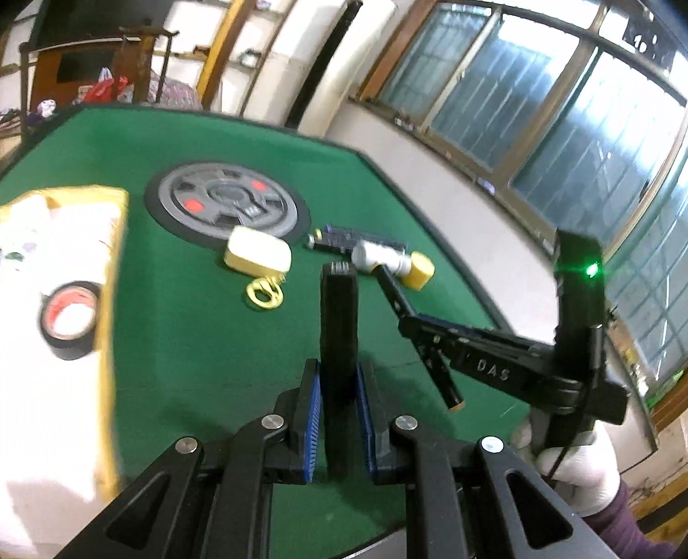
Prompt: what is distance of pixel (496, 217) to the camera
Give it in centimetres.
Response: 110.4 cm

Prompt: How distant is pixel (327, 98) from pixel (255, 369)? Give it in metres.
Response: 2.043 m

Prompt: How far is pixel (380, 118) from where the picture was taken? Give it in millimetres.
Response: 1681 mm

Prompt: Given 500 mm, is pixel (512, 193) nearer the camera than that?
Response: no

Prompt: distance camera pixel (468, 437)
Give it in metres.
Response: 0.236 m

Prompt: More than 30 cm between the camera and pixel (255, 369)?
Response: no

